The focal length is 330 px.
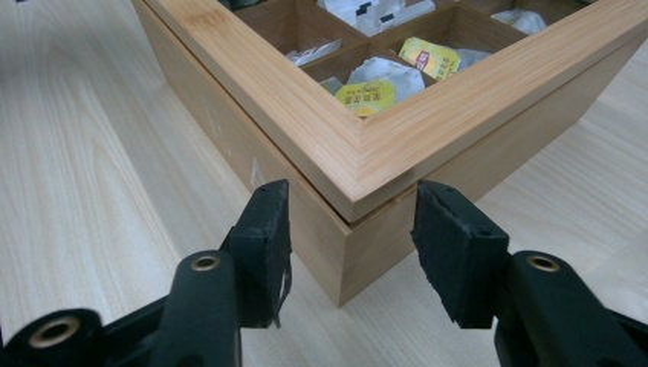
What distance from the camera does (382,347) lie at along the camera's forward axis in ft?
0.493

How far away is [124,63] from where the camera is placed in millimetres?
289

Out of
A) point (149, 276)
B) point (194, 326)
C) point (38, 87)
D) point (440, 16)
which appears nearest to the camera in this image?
point (194, 326)

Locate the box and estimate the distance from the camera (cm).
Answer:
(306, 115), 11.0 cm

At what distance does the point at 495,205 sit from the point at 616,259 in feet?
0.211

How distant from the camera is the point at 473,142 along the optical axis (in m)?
0.118

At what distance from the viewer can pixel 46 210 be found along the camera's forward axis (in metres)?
0.196

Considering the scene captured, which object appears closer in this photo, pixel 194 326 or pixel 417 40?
pixel 194 326

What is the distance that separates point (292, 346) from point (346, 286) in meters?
0.039

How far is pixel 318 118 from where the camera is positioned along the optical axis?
0.357ft

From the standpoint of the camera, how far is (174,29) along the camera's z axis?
0.523 feet

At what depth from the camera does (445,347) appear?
5.93 inches

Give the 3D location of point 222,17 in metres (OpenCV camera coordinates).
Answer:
(-0.045, -0.074, 0.147)

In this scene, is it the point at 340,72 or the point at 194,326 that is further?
the point at 340,72

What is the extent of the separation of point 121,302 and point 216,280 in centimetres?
13.6

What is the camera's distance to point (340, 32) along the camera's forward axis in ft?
0.605

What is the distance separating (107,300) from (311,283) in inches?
3.98

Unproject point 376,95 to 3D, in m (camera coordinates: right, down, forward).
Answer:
(0.023, -0.039, 0.146)
